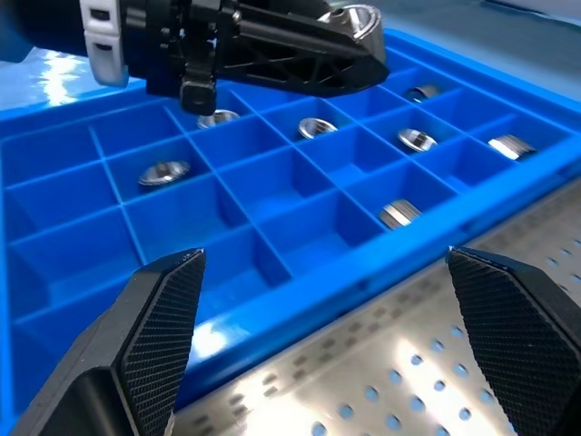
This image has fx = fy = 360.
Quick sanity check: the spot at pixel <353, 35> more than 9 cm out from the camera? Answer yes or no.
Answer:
yes
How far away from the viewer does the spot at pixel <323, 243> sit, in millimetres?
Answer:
Estimated at 227 mm.
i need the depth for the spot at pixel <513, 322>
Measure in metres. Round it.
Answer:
Roughly 0.07 m.
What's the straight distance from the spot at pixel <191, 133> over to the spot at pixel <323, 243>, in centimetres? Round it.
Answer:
My estimate is 12 cm.
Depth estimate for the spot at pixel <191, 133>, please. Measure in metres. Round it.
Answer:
Roughly 0.25 m from the viewpoint.
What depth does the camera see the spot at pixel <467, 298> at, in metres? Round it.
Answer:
0.09 m or so.
